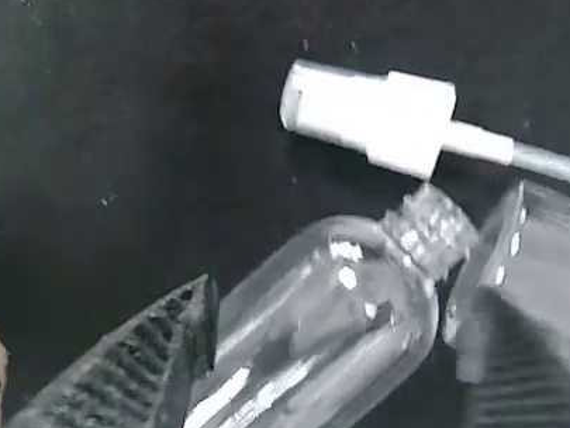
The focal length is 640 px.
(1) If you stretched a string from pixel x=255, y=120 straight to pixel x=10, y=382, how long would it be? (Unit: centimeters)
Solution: around 10.6 cm
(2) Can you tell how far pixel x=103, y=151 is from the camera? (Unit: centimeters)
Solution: around 18.5 cm
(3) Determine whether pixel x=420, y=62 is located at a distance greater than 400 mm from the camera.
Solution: no
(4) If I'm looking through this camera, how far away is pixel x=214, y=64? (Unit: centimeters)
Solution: around 18.3 cm
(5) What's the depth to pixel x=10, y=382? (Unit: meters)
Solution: around 0.188 m
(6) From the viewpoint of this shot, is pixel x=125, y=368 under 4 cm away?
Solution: no
